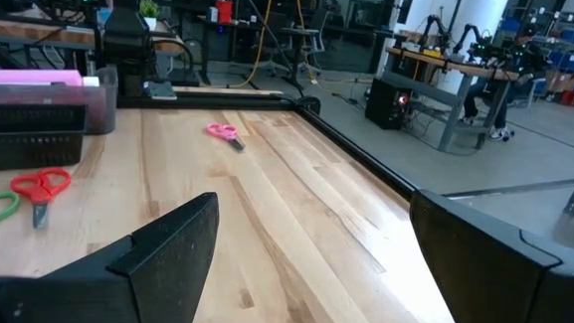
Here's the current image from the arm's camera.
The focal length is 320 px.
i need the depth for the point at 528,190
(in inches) 101.5 in
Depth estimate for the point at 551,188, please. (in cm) 267.8 cm
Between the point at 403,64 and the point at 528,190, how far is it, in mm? 1808 mm
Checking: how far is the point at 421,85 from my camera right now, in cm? 331.2 cm
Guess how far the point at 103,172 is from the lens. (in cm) 42.5 cm
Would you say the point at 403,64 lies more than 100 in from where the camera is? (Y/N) Y
